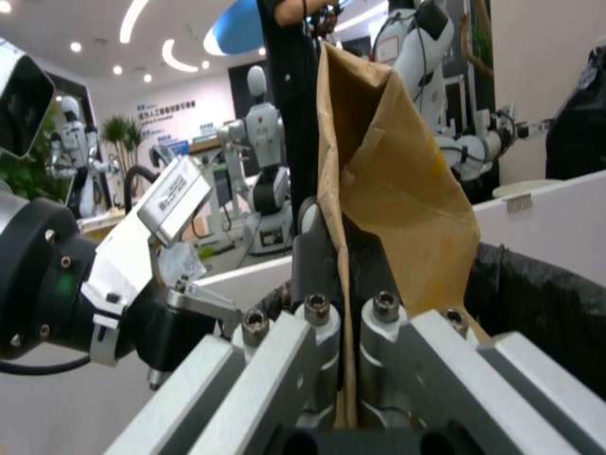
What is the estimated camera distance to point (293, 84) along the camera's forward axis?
181.1 centimetres

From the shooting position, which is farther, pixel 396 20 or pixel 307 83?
pixel 307 83

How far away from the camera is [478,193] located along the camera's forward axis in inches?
47.05

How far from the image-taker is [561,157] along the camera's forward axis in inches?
51.56

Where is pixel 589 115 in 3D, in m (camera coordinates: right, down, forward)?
(1.079, -0.314, 1.171)

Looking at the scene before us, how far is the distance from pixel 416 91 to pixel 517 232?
1.909 ft

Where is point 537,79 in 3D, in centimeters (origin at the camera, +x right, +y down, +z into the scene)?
(109.0, -51.3, 144.1)

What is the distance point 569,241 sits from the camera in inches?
21.39

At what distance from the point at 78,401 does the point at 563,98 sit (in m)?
1.82

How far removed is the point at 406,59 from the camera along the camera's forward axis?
96.8 cm

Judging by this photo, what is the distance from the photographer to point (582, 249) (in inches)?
21.57

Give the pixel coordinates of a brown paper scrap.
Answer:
(391, 190)

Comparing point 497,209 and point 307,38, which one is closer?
point 497,209

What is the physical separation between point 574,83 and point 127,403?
1.74m

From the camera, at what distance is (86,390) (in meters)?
0.52

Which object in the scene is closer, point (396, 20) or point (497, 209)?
point (497, 209)

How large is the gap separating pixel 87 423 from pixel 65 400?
45mm

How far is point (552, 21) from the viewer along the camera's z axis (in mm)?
1321
